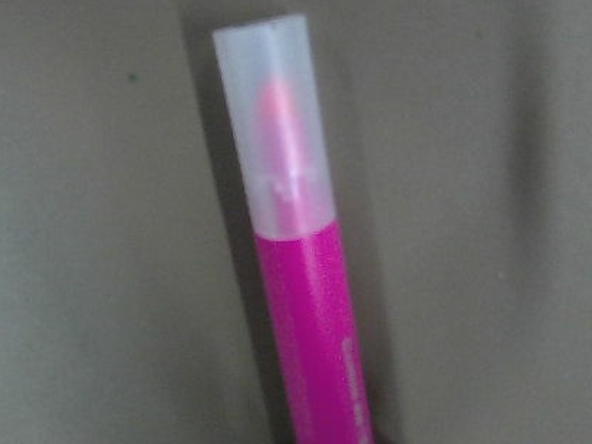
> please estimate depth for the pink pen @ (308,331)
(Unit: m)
roughly 0.123 m
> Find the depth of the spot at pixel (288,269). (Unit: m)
roughly 0.119 m
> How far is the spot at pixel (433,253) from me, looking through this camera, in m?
roughly 0.131 m
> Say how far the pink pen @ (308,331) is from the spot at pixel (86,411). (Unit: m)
roughly 0.058 m
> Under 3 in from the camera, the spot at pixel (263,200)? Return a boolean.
false
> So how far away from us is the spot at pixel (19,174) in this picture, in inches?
roughly 5.0 in
